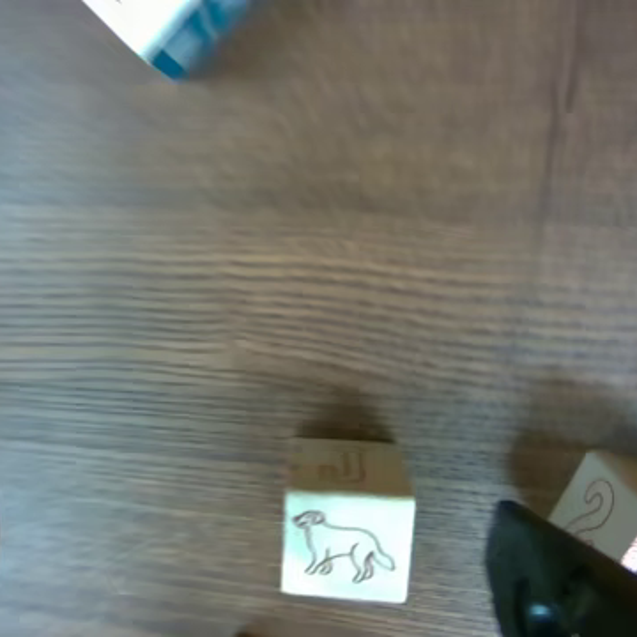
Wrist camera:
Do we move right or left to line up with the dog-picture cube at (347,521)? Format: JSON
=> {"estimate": "right"}
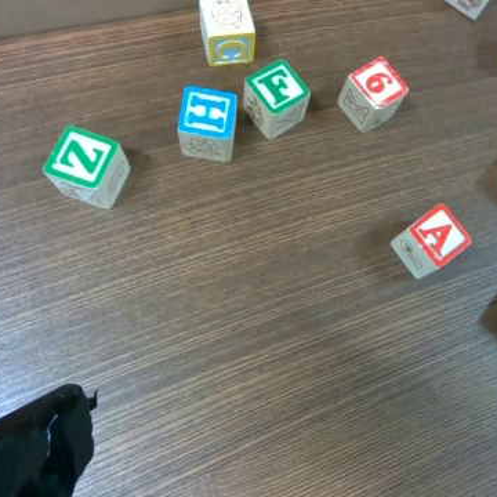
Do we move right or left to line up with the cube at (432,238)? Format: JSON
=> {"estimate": "right"}
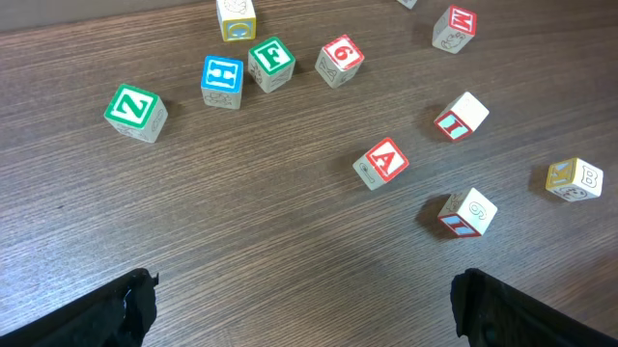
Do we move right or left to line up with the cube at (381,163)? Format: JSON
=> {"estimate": "right"}
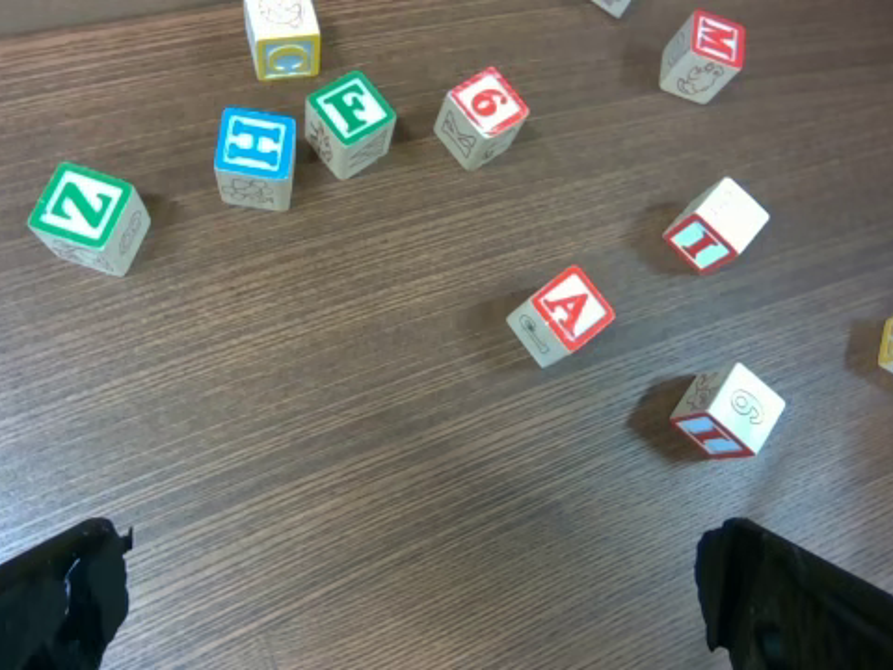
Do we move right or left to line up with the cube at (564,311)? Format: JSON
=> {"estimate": "right"}
